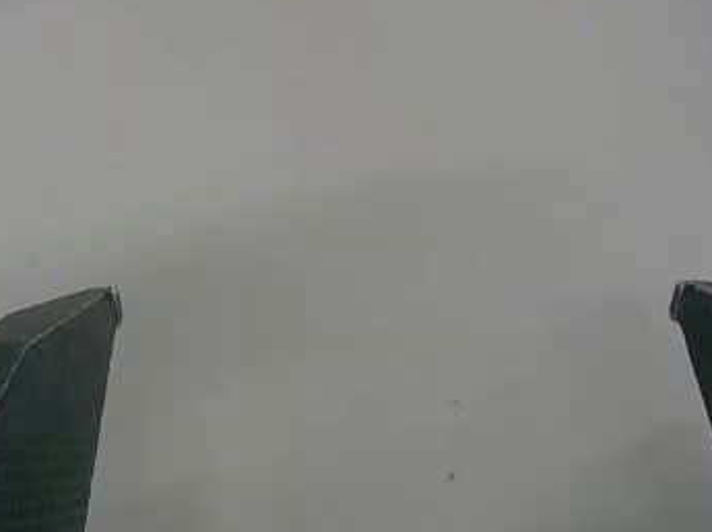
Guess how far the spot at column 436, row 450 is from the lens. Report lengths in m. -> Its depth is about 0.123 m.
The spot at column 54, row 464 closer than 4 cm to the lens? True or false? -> false
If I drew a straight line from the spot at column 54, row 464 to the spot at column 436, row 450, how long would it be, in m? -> It's about 0.063 m.
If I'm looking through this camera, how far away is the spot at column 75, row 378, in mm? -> It's 84 mm away.
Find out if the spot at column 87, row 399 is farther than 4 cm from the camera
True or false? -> true
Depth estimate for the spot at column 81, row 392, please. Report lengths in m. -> About 0.086 m.
